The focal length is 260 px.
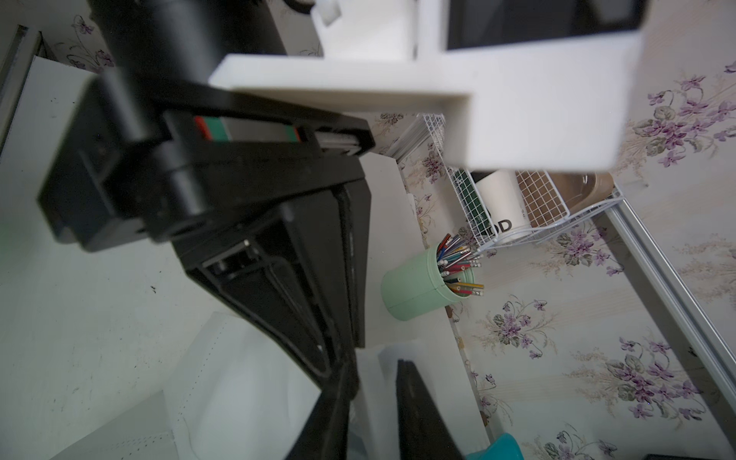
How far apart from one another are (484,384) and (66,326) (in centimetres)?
71.8

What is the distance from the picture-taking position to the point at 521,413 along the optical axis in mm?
545

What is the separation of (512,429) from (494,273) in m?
0.309

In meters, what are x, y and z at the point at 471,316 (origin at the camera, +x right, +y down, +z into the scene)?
(0.249, 0.202, 0.636)

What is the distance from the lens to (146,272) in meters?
0.331

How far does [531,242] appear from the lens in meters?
0.550

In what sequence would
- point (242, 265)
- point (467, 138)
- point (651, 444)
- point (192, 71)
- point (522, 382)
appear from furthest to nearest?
point (522, 382)
point (651, 444)
point (242, 265)
point (192, 71)
point (467, 138)

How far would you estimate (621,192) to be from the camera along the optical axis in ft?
1.324

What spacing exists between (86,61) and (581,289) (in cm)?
93.8

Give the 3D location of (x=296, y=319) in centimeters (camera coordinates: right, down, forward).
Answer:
(-3.1, 3.6, 10.9)

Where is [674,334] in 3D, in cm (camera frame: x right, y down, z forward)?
(46.7, 15.2, 39.5)

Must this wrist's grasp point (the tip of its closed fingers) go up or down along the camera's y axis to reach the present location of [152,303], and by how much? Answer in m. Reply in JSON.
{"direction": "down", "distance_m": 0.036}

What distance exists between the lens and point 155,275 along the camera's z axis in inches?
13.19

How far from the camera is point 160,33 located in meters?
0.074

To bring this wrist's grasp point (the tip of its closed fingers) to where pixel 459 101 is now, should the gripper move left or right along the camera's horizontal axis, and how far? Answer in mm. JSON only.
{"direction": "right", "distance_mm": 18}

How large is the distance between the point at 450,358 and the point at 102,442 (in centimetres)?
55.2

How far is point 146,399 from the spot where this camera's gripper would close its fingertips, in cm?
33.7

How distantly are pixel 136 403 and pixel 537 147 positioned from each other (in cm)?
41.4

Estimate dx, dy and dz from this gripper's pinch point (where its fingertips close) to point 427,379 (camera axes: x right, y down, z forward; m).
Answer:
(0.115, 0.232, 0.423)

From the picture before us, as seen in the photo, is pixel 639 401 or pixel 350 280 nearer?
pixel 350 280

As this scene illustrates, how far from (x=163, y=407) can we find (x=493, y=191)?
1.685ft

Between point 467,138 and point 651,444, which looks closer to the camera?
point 467,138

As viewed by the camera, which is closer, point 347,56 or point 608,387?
point 347,56

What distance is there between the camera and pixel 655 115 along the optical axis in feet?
1.367

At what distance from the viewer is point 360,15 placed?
0.066 m

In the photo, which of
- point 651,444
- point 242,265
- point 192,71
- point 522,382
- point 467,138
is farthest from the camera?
point 522,382

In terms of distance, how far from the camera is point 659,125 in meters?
0.413
